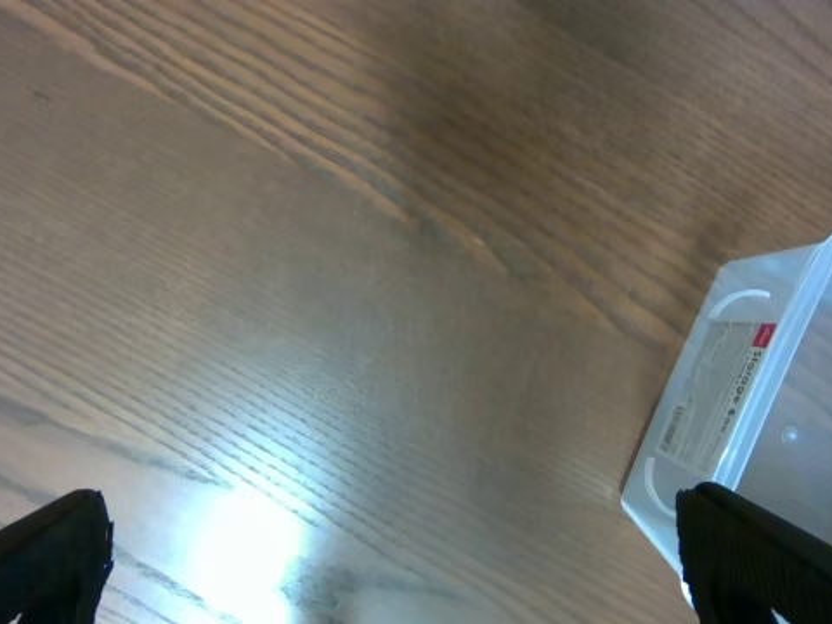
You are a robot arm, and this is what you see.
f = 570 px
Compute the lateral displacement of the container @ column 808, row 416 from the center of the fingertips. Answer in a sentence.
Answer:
Measured left/right from the fingertips, the container @ column 808, row 416 sits 24.3 cm right.
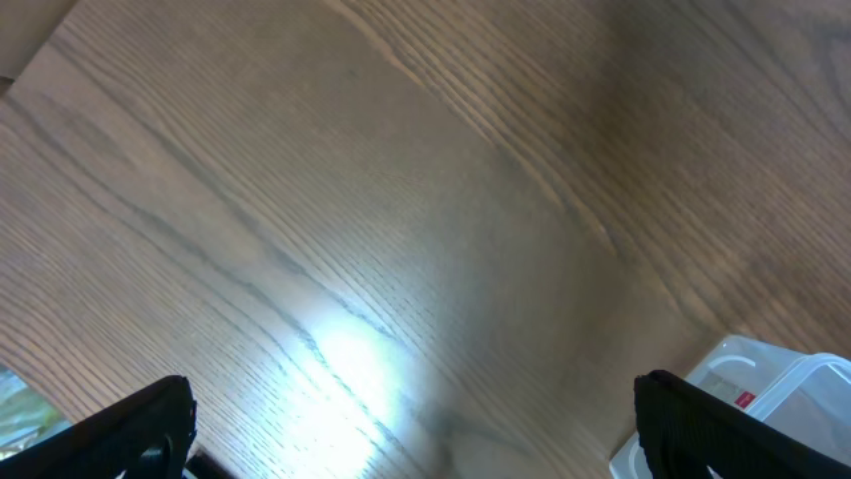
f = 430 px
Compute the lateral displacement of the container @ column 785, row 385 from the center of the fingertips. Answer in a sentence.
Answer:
Measured left/right from the fingertips, the container @ column 785, row 385 sits 23.2 cm right.
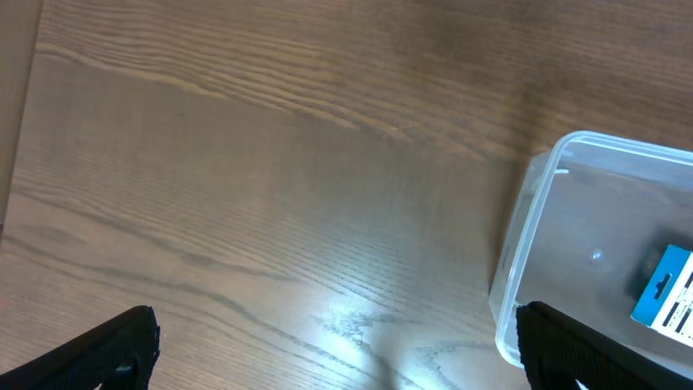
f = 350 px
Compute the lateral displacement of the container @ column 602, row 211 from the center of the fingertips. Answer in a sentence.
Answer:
Measured left/right from the fingertips, the container @ column 602, row 211 sits 24.9 cm right.
